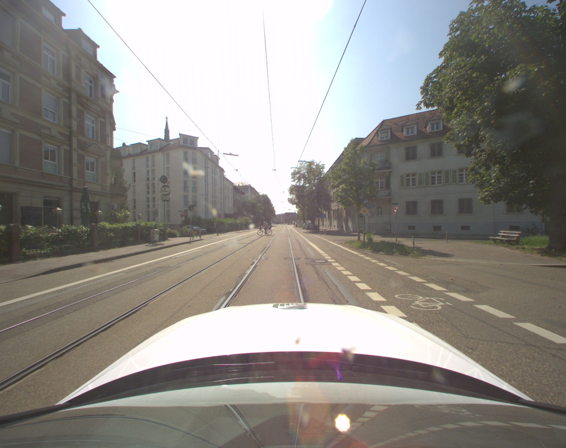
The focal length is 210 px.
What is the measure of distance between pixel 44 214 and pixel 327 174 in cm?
2014

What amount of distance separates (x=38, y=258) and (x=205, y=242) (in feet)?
30.8

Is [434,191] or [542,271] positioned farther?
[434,191]

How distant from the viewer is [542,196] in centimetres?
999

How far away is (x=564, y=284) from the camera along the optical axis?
203 inches

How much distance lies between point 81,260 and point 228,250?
619 cm

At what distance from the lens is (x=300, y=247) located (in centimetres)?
1302

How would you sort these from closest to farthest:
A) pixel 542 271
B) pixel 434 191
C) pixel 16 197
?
pixel 542 271, pixel 16 197, pixel 434 191

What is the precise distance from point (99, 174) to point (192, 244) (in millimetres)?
11675

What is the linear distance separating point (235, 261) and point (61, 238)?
943cm

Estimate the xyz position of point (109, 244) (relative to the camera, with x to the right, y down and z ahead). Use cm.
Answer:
(-1096, 131, 1309)

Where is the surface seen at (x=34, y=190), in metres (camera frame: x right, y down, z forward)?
(-16.86, -2.14, 14.16)

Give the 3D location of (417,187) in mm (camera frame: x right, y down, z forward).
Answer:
(15413, -4077, 25063)

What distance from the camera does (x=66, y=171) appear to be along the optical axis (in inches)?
638

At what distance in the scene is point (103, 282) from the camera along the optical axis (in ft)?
18.6

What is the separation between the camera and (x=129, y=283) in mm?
5584

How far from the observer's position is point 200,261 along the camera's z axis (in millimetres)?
8650

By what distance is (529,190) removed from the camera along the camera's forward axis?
946 centimetres

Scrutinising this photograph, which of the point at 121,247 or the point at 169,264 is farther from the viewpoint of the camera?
the point at 121,247

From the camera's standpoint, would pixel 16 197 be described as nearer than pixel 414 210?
Yes

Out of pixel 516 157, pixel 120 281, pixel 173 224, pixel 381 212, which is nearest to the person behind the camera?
pixel 120 281

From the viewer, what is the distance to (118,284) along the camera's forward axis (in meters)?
5.54

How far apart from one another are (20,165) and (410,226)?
112 ft
